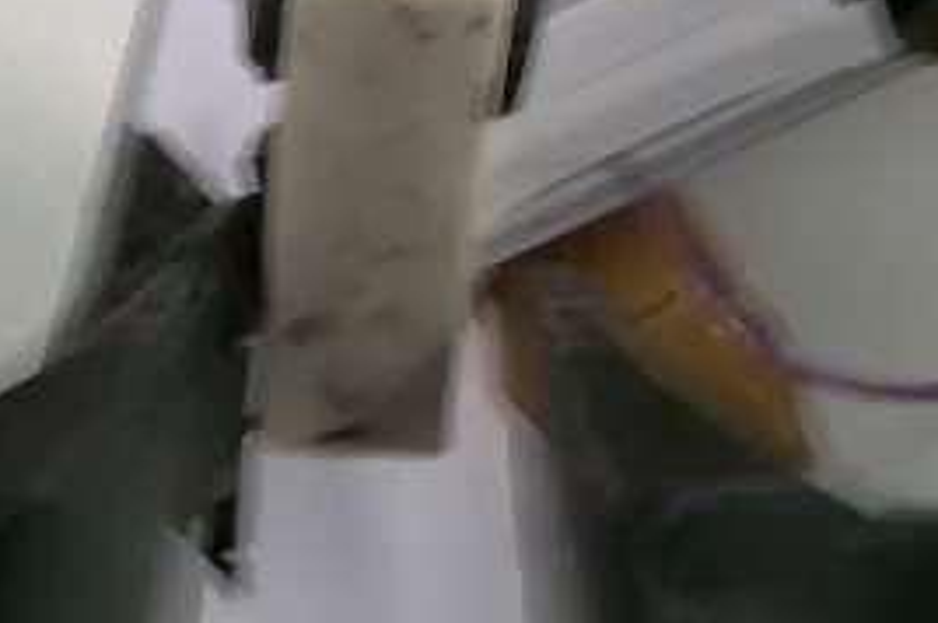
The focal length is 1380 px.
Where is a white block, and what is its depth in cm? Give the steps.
Pixel: (376, 201)
Endpoints: (266, 179), (485, 208)
Span in pixels = √((485 - 266)² + (208 - 179)²) = 221 px
Physical span ≈ 2.2 cm
Distance = focal length × physical span / span in pixels = 1380 × 2.2 / 221 = 13.7 cm
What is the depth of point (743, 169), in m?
1.100
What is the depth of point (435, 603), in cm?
74.7
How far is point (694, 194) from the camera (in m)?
1.120
